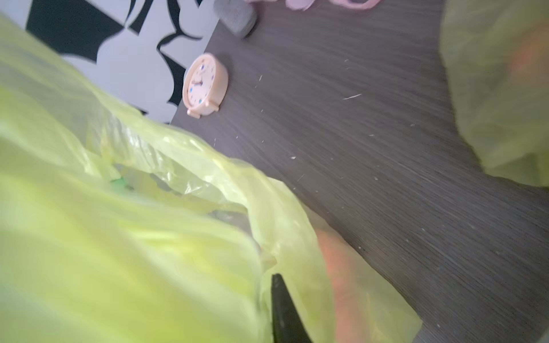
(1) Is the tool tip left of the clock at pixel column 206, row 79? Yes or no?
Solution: no
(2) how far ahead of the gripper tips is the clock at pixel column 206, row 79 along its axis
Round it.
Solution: 16 in
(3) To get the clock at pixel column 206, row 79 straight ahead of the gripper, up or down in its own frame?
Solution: up
